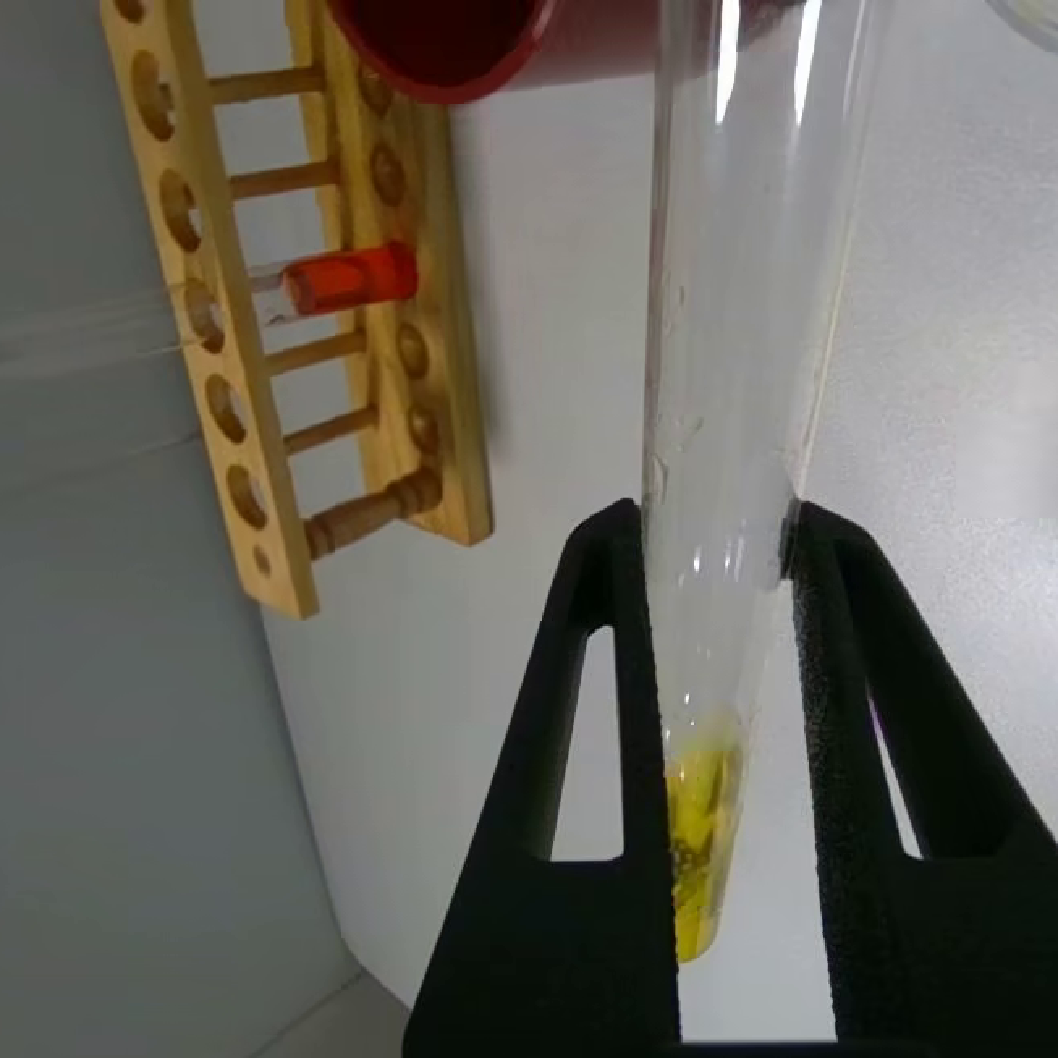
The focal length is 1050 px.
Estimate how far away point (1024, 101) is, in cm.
21.5
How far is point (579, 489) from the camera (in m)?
0.361
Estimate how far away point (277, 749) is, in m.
0.646
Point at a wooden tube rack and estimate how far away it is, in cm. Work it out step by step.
Position in the image: (376, 172)
Edge pixels: (176, 315), (460, 246)
Size in pixels = sqrt((460 - 176)**2 + (315 - 246)**2) = 292 px
Physical size ~ 9.3 cm
Depth = focal length * physical size / size in pixels = 1050 * 9.3 / 292 = 33.4 cm
